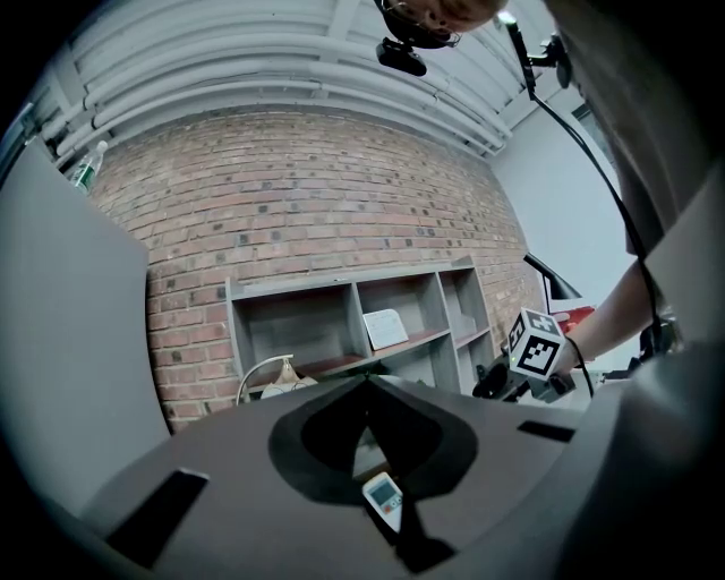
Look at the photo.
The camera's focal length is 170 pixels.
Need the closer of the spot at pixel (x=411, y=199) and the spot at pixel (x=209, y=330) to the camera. The spot at pixel (x=209, y=330)
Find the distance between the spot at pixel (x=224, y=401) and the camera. 38.8 cm
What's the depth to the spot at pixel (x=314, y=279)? 56.7 cm
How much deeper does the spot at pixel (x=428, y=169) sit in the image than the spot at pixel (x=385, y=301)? 32.6 cm
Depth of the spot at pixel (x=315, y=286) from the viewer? 41.8 cm
